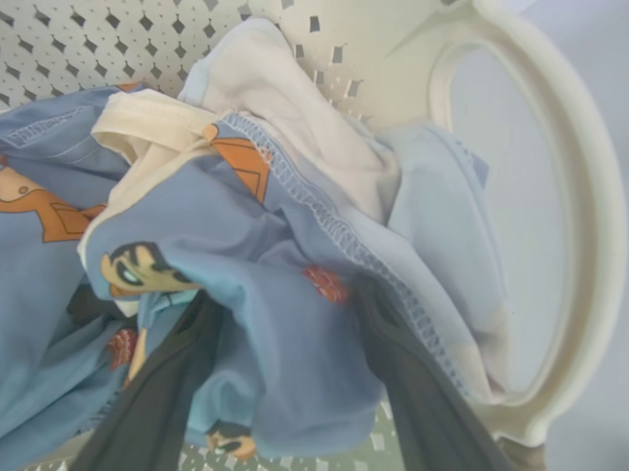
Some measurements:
(1) Tell me by how much point (581,453) is farther from the camera than point (175,82). Roughly is fine. Say it as you would aloud.
Solution: sixteen centimetres
(2) Camera-to-point (607,82) range? Roughly is fine. Say it as you would aloud.
Solution: thirty-three centimetres
(3) Distance of point (560,448) relative to point (175,82)? Roughly is fine. Say it as you would aloud.
Solution: forty-three centimetres
(4) How far does point (145,35) lie from the point of view of this shot? Roughly is fine. Say it as you would aloud.
Solution: thirteen centimetres
